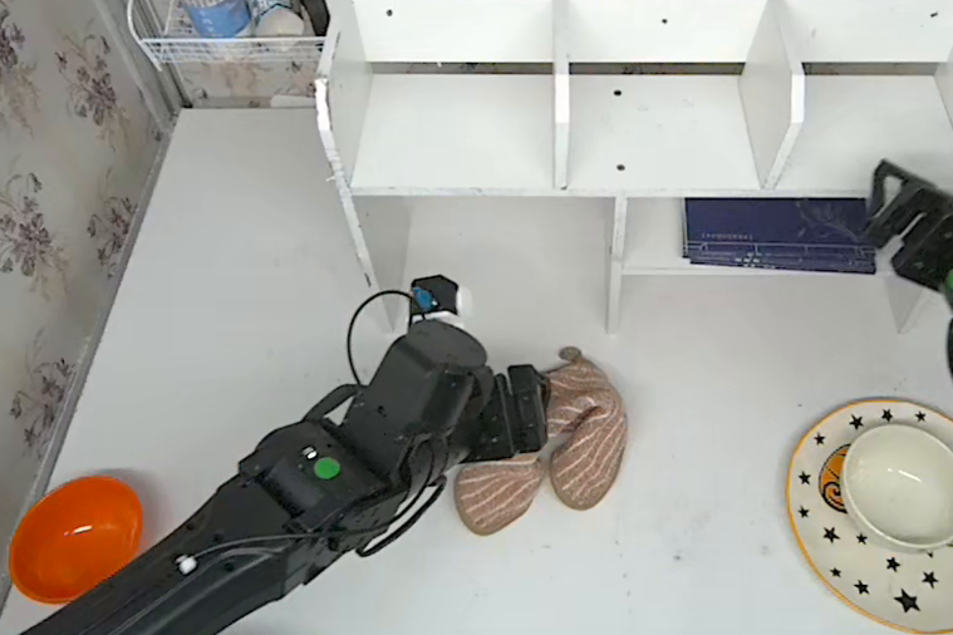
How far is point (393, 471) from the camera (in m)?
0.588
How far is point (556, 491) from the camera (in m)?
0.873
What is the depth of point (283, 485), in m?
0.547
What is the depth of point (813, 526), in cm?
85.8
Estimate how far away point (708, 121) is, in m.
0.874
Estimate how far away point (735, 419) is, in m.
0.923
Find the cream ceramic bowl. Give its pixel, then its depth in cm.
(905, 485), 87.9 cm
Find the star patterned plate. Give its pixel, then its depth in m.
(949, 589), 0.821 m
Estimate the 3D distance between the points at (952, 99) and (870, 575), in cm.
44.8
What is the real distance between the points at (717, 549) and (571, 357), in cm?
24.2
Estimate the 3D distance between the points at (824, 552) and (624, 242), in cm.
33.7
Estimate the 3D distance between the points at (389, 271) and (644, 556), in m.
0.426
